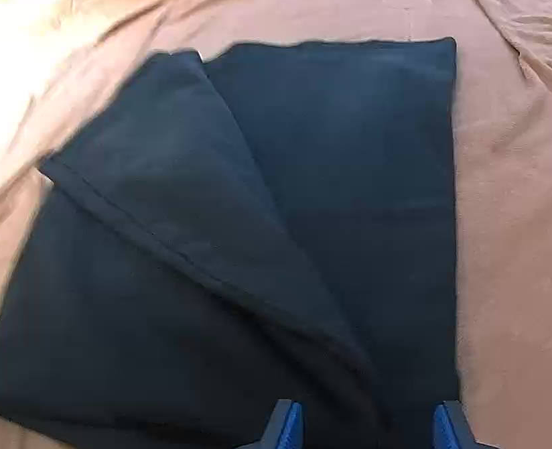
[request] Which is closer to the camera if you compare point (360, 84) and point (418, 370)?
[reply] point (418, 370)
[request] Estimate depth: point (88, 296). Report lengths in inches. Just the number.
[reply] 9.6
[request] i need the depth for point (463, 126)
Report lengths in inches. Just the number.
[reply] 11.5
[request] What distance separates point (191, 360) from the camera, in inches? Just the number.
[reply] 8.0
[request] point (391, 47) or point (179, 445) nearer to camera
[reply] point (179, 445)
